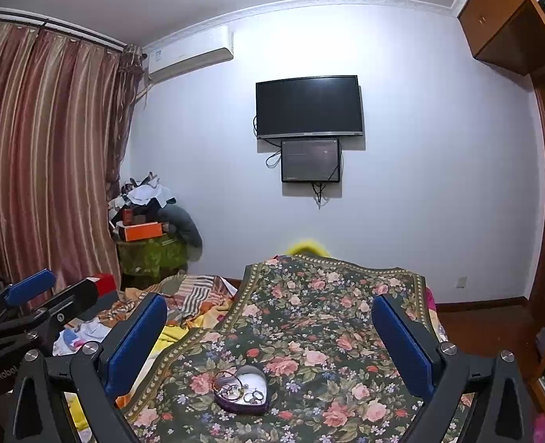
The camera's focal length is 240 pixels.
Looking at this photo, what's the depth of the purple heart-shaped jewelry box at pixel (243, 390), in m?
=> 0.361 m.
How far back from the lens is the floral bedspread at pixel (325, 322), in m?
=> 0.654 m.
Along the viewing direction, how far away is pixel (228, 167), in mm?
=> 1818 mm.
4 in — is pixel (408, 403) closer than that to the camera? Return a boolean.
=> False
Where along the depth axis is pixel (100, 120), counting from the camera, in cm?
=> 162.6 cm.
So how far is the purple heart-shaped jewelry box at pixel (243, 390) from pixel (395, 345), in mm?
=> 381 mm.
